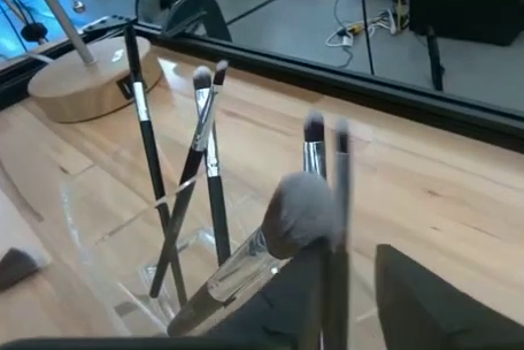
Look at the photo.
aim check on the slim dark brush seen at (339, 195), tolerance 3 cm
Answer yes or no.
yes

